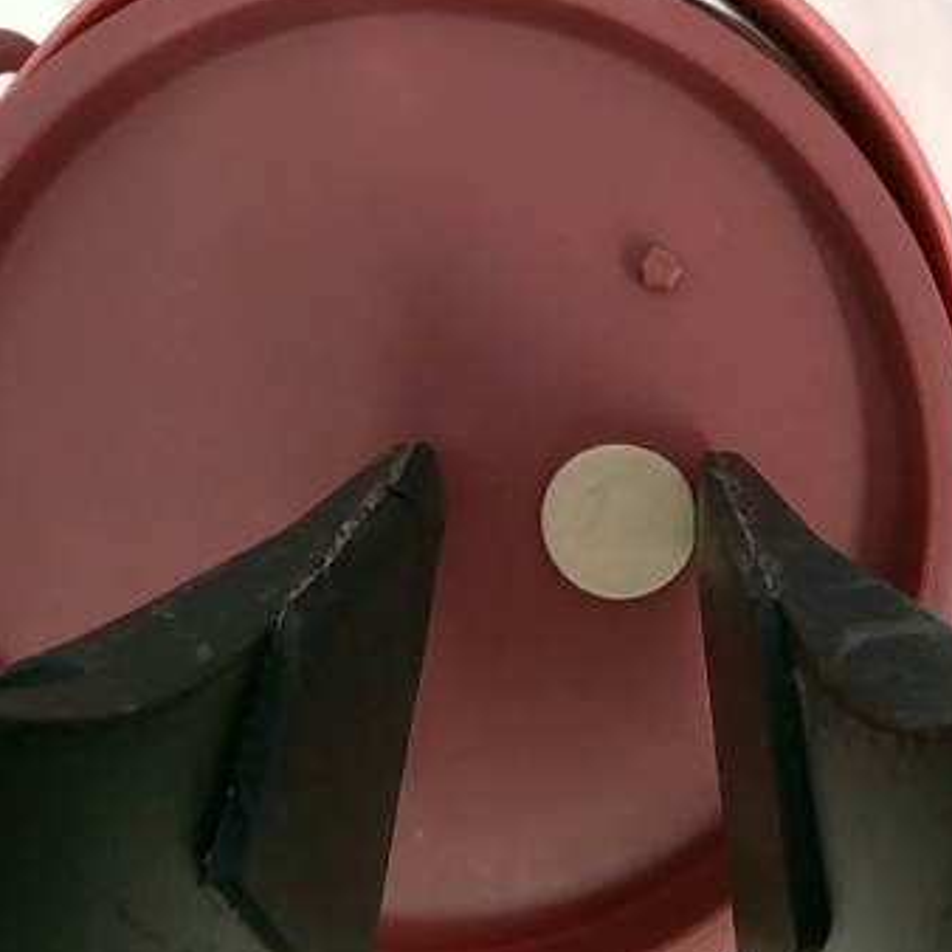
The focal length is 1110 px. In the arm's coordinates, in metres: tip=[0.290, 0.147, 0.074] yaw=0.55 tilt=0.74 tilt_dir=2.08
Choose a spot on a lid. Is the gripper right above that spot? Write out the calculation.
Lid: at (466, 192)
Spot straight below the gripper: (564, 474)
Error right in the image ≈ -0.013 m
Error up in the image ≈ 0.038 m
Image right, in the arm's axes = (cos(yaw), sin(yaw)) = (cos(0.55), sin(0.55)) = (0.853, 0.523)
Image up, in the arm's axes = (-sin(yaw), cos(yaw)) = (-0.523, 0.853)
Move = error right * image right + error up * image up = -0.013 * (0.853, 0.523) + 0.038 * (-0.523, 0.853) = (-0.031, 0.026) m
Goal = tip + move = (0.290, 0.147) + (-0.031, 0.026) = (0.259, 0.173) m
Distance to move = sqrt((-0.031)^2 + 0.026^2) = 0.040 m
Lined up (within 0.02 m)? 0.040 >= 0.02, so no
